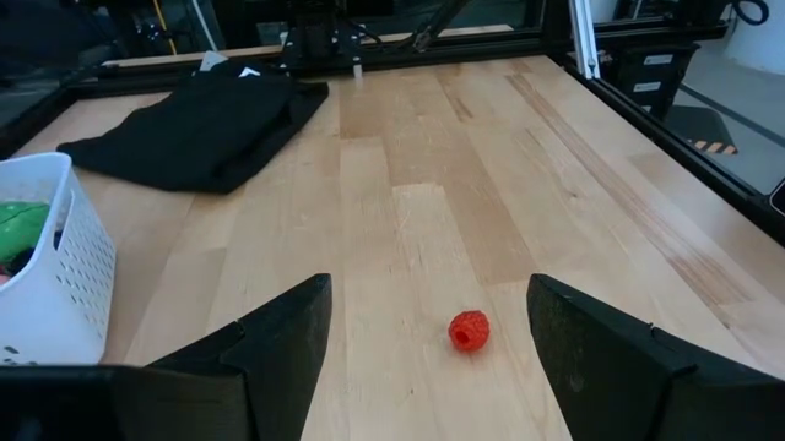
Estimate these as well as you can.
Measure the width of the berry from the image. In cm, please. ~2.3 cm
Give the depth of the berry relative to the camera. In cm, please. ~23.1 cm
